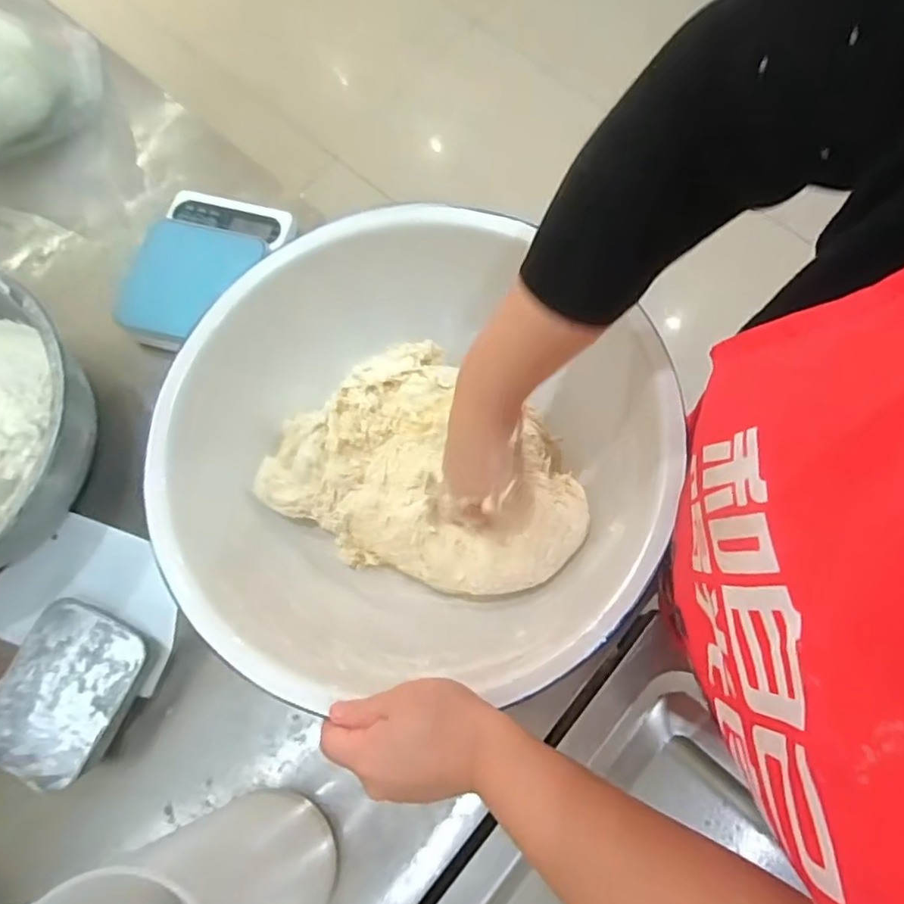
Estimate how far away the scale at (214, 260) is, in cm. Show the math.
Opposite edges: (139, 343), (275, 208)
Actual size ≈ 20.6 cm
Size in the image = √((275 − 139)² + (343 − 208)²) = 192 px
Focal length ≈ 590 px
Depth = focal length × actual size ÷ size in the image = 590 × 20.6 ÷ 192 = 63.3 cm
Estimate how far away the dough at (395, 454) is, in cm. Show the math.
Opposite edges: (320, 407), (556, 575)
Actual size ≈ 25.6 cm
Size in the image = √((556 − 320)² + (575 − 407)²) = 290 px
Depth = focal length × actual size ÷ size in the image = 590 × 25.6 ÷ 290 = 52.1 cm
